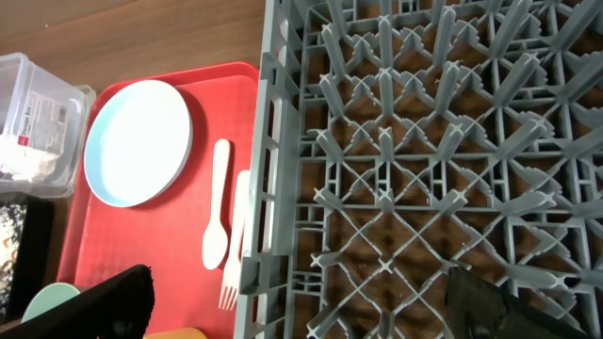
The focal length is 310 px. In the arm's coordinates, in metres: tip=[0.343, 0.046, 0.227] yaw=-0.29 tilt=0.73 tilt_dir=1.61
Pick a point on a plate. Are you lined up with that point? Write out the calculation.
Plate: at (138, 141)
Spot straight below the gripper: (363, 258)
Error right in the image ≈ -0.314 m
Error up in the image ≈ 0.157 m
Image right, in the arm's axes = (cos(yaw), sin(yaw)) = (cos(-0.29), sin(-0.29)) = (0.958, -0.286)
Image up, in the arm's axes = (-sin(yaw), cos(yaw)) = (0.286, 0.958)
Move = error right × image right + error up × image up = -0.314 × (0.958, -0.286) + 0.157 × (0.286, 0.958) = (-0.256, 0.240) m
Goal = tip + move = (0.343, 0.046) + (-0.256, 0.240) = (0.087, 0.286) m
Length of the move = √((-0.256)² + 0.240²) = 0.351 m
Lined up (within 0.02 m)? 0.351 ≥ 0.02, so no
